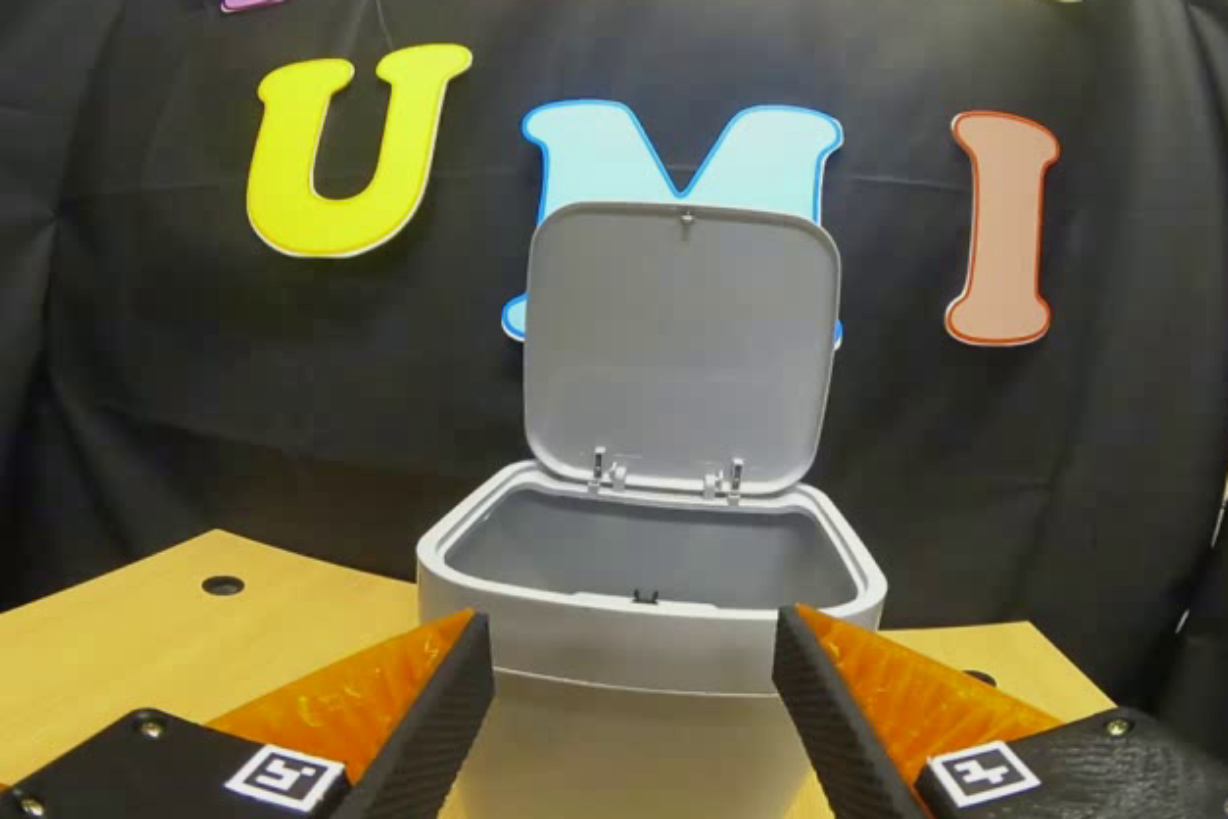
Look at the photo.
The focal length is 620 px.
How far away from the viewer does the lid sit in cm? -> about 37.1 centimetres
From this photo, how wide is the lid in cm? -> about 19.2 centimetres
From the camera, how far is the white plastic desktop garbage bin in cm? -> about 40.7 centimetres
